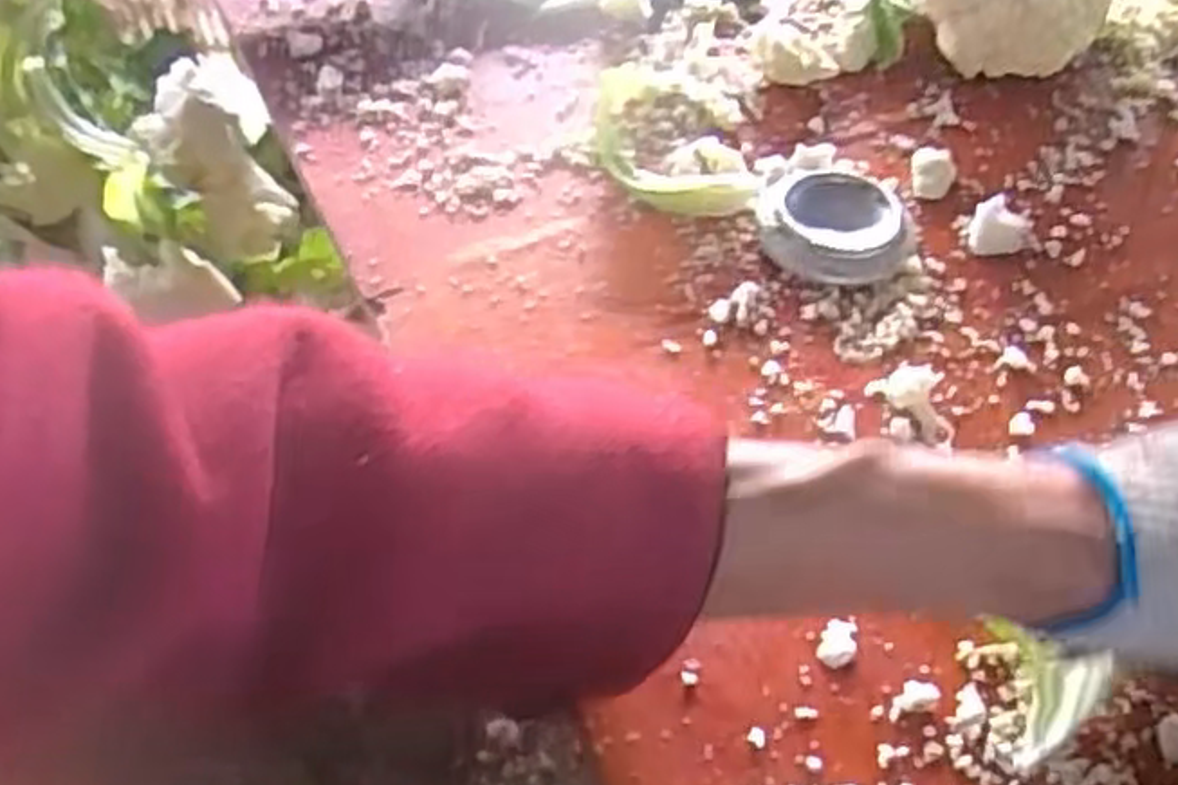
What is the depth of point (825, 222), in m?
0.469
